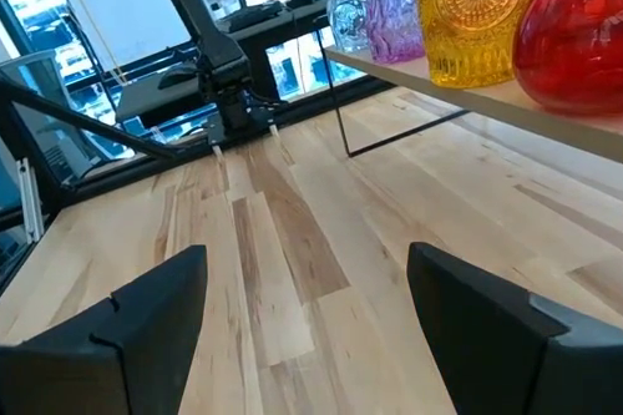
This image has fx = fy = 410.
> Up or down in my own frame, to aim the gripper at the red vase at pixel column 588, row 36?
Up.
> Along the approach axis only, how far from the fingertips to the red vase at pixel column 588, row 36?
6.1 cm.
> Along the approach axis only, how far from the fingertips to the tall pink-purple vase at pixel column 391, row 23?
25.1 cm.
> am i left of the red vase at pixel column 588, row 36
Yes.
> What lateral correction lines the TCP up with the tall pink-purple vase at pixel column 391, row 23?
Right 8.4 cm.
